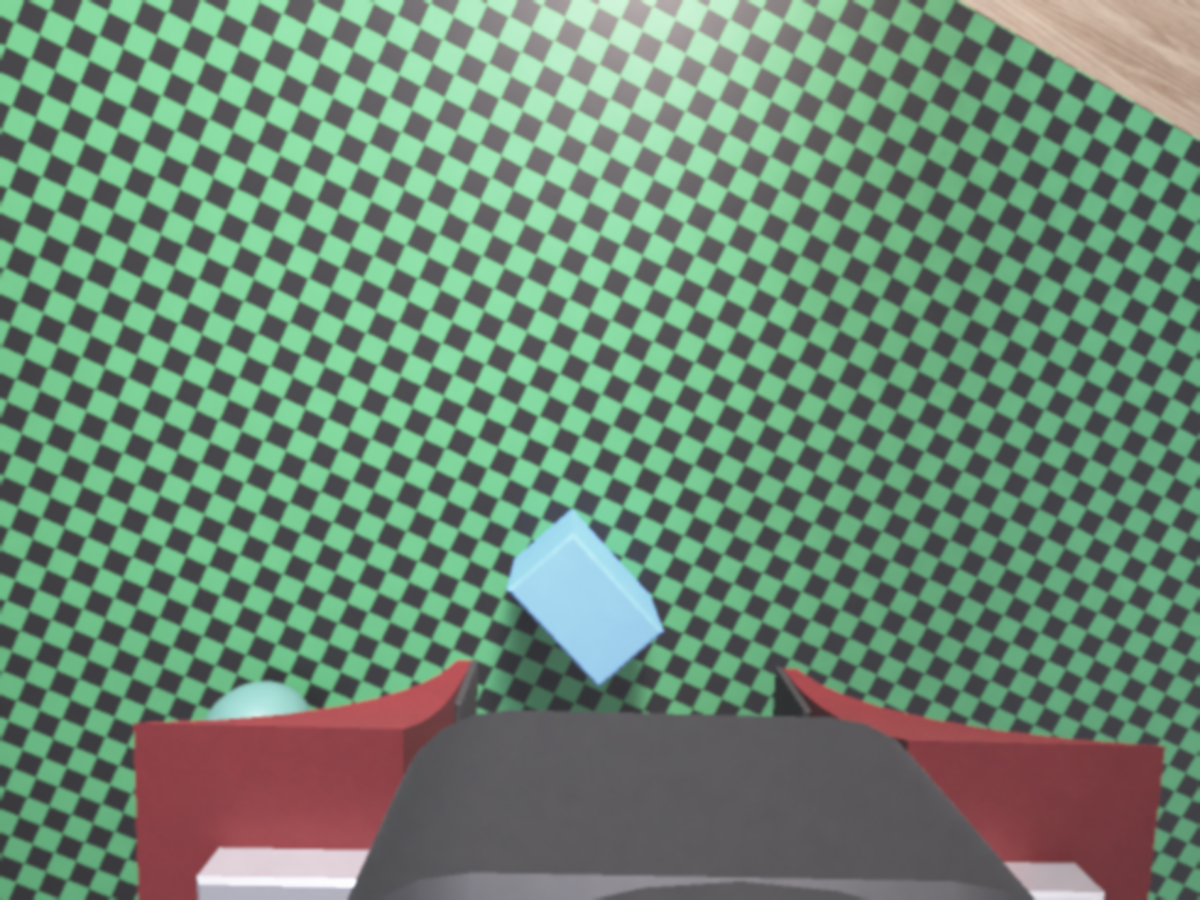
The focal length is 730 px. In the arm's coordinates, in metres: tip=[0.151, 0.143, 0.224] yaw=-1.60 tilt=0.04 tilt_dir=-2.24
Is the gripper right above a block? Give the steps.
Block: pixel (584, 599)
Where the gripper would land: (593, 525)
Offset right in the image ≈ -0.005 m
Offset up in the image ≈ -0.017 m
Image right, in the arm's axes = (cos(yaw), sin(yaw)) = (cos(-1.60), sin(-1.60)) = (-0.029, -1.000)
Image up, in the arm's axes = (-sin(yaw), cos(yaw)) = (1.000, -0.029)
Move = offset right × image right + offset up × image up = -0.005 × (-0.029, -1.000) + (-0.017) × (1.000, -0.029) = (-0.017, 0.005) m
Target = tip + move = (0.151, 0.143) + (-0.017, 0.005) = (0.134, 0.148) m
Length of the move = √((-0.017)² + 0.005²) = 0.018 m
Lined up (within 0.02 m)? 0.018 < 0.02, so yes
